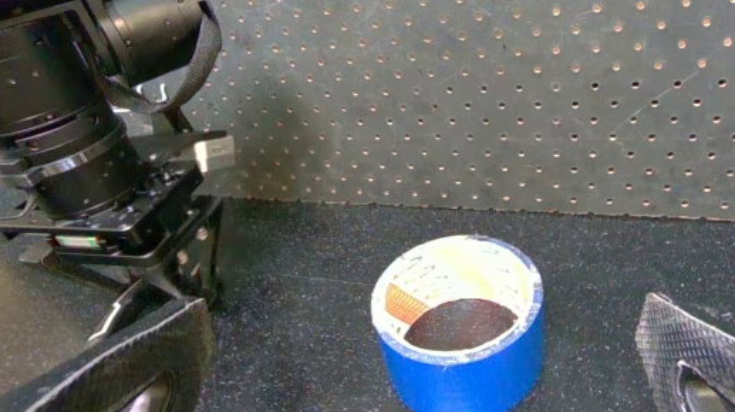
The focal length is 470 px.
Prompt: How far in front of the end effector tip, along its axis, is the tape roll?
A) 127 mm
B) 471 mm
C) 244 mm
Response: A)

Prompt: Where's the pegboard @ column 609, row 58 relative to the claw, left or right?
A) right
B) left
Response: A)

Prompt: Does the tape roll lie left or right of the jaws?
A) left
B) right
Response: B)

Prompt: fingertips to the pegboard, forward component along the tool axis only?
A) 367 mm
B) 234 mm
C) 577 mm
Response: B)

